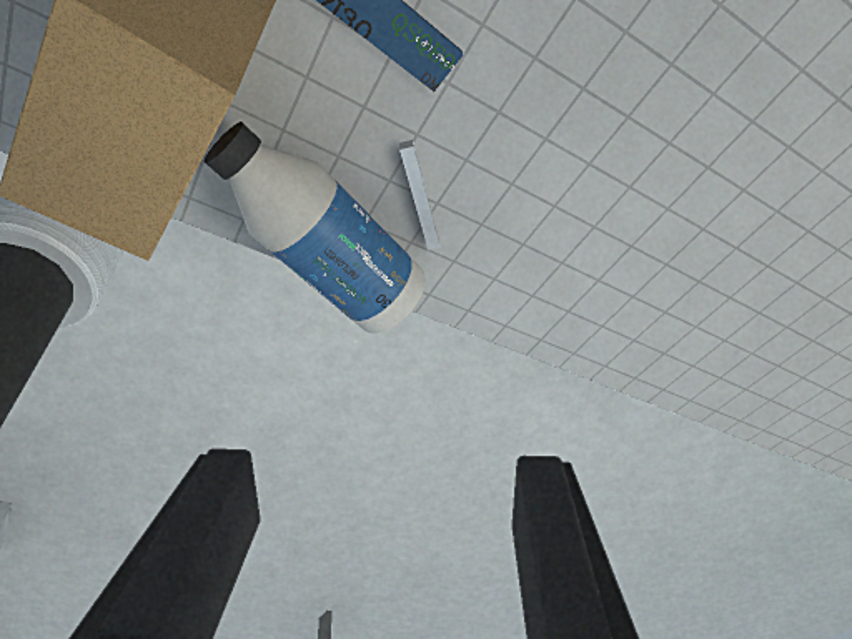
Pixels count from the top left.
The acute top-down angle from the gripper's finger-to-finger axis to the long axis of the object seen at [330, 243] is 54 degrees.
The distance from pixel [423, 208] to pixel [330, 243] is 73mm.
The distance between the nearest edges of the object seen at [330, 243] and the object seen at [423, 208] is 12mm.
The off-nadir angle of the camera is 43 degrees.
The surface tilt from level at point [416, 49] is 0 degrees.
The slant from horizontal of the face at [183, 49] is 90 degrees.
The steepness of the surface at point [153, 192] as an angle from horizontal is 0 degrees.
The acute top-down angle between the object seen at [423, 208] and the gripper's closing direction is 77 degrees.
